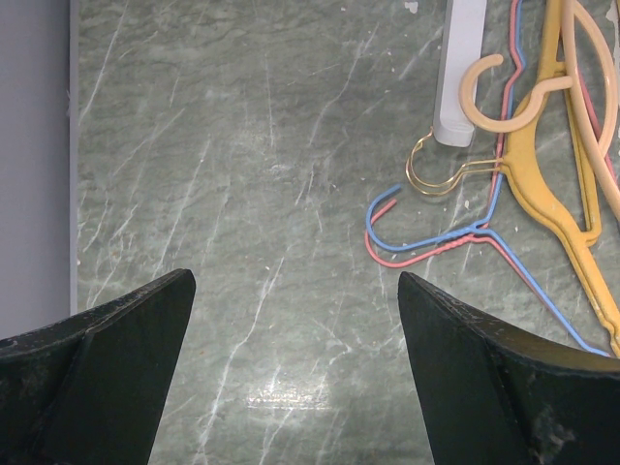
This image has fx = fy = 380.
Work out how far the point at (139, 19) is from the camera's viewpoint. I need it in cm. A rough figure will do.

37 centimeters.

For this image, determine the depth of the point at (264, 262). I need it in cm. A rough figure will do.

35 centimeters.

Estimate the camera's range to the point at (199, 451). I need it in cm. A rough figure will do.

35 centimeters.

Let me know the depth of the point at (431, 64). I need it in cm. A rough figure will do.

35 centimeters.

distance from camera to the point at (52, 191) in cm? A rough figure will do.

37 centimeters.

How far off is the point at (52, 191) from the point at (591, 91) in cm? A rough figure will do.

51 centimeters.

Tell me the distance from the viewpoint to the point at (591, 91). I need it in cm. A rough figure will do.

34 centimeters.

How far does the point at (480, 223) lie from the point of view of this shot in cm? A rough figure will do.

34 centimeters.

